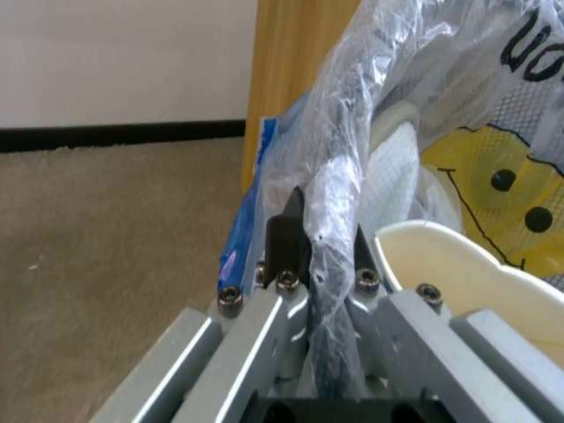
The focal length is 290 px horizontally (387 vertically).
Camera-to-point (224, 159) range?
=> 88.8 cm
Tell me how far into the scene point (101, 198) sits, measured from the camera.
=> 67.0 cm
What is the distance between the camera and point (398, 70)?
=> 13.4 cm
What is the distance between point (402, 242) and point (227, 47), measured point to point?
=> 86.5 cm
